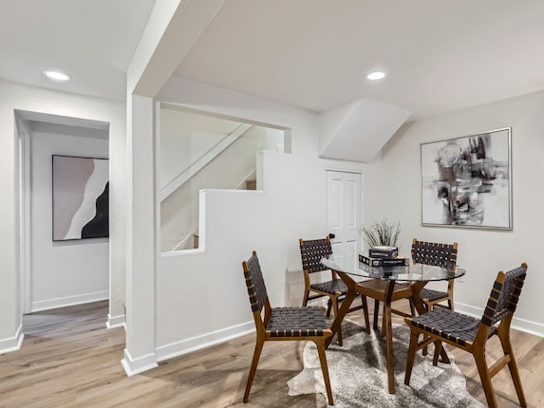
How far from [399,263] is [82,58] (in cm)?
293

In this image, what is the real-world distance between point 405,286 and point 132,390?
2168 mm

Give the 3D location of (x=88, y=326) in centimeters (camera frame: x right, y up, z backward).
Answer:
(-194, -130, -322)

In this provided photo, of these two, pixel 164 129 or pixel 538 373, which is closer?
pixel 538 373

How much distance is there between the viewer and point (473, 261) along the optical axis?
340cm

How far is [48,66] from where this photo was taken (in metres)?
2.39

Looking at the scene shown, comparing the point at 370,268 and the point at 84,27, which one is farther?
the point at 370,268

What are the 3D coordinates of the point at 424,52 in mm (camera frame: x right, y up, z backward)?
(1134, 1123, -2142)

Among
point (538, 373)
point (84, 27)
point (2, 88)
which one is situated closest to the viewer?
point (84, 27)

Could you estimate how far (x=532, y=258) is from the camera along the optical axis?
2.96 m

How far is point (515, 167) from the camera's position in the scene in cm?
304

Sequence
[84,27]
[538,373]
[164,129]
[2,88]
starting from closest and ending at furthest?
[84,27] < [538,373] < [2,88] < [164,129]

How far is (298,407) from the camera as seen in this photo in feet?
6.18

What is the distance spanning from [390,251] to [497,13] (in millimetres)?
1707

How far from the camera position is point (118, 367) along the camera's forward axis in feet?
7.92

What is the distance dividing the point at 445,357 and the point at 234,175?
3.09 meters

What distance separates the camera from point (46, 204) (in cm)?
369

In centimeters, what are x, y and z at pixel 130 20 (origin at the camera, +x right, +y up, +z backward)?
(-85, 111, -180)

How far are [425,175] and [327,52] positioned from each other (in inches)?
95.5

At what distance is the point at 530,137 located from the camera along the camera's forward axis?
294cm

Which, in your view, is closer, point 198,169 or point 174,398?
point 174,398

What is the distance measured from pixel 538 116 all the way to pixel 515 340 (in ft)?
7.26

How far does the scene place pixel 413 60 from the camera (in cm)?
226
